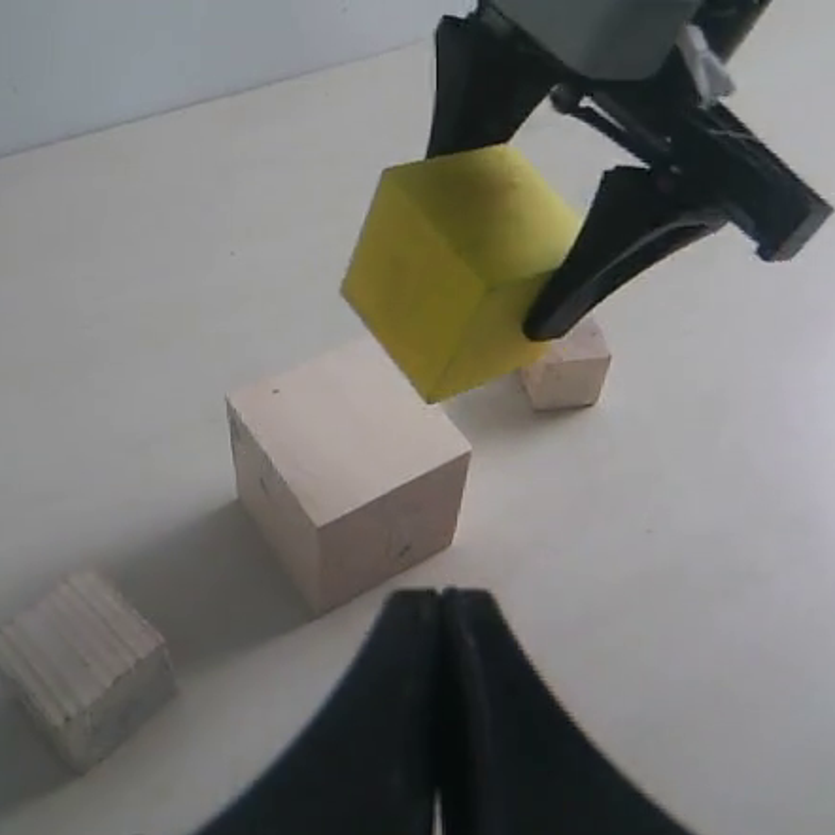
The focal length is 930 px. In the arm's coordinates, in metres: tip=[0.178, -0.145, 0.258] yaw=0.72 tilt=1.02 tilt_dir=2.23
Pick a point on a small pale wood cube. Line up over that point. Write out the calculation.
Small pale wood cube: at (87, 669)
Going straight down, the gripper lands: below the picture
Offset right in the picture ≈ -0.112 m
Offset up in the picture ≈ 0.091 m
Picture right, in the arm's axes = (cos(yaw), sin(yaw)) = (cos(0.72), sin(0.72)) = (0.752, 0.659)
Picture up, in the arm's axes = (-sin(yaw), cos(yaw)) = (-0.659, 0.752)
Move = offset right * picture right + offset up * picture up = -0.112 * (0.752, 0.659) + 0.091 * (-0.659, 0.752) = (-0.144, -0.005) m
New position = tip + move = (0.178, -0.145) + (-0.144, -0.005) = (0.034, -0.150) m
Distance to move = sqrt((-0.144)^2 + (-0.005)^2) = 0.144 m
Lined up before the move (within 0.02 m)? 0.144 >= 0.02, so no
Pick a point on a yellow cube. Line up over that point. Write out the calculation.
Yellow cube: at (469, 231)
Going straight down, the gripper lands: below the picture
Offset right in the picture ≈ 0.014 m
Offset up in the picture ≈ 0.168 m
Picture right, in the arm's axes = (cos(yaw), sin(yaw)) = (cos(0.72), sin(0.72)) = (0.752, 0.659)
Picture up, in the arm's axes = (-sin(yaw), cos(yaw)) = (-0.659, 0.752)
Move = offset right * picture right + offset up * picture up = 0.014 * (0.752, 0.659) + 0.168 * (-0.659, 0.752) = (-0.100, 0.136) m
New position = tip + move = (0.178, -0.145) + (-0.100, 0.136) = (0.078, -0.009) m
Distance to move = sqrt((-0.100)^2 + 0.136^2) = 0.169 m
Lined up before the move (within 0.02 m)? 0.169 >= 0.02, so no
